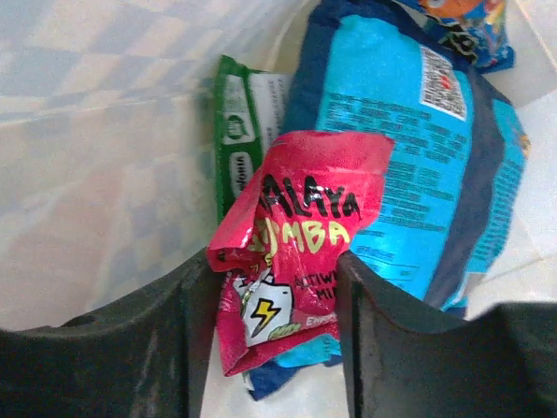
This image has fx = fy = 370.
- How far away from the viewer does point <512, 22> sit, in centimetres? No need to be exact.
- 21 centimetres.
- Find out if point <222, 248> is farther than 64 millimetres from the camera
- Yes.
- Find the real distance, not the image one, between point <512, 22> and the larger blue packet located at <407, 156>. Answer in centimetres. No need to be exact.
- 13 centimetres.
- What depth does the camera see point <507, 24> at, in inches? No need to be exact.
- 9 inches.
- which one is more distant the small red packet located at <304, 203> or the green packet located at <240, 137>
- The green packet.
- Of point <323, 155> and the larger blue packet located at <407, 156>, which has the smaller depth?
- Point <323, 155>.
